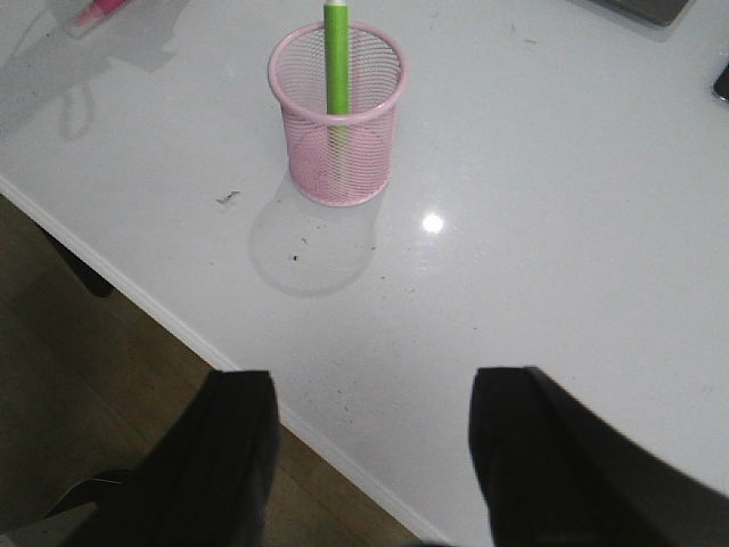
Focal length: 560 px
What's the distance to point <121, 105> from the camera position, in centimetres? ~47.2 centimetres
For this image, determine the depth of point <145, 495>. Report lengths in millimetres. ~79 millimetres
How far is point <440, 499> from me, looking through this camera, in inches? ~13.1 inches
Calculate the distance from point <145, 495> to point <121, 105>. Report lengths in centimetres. ~45.8 centimetres
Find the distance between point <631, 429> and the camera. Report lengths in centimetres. ~35.3 centimetres
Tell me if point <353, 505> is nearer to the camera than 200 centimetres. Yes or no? Yes
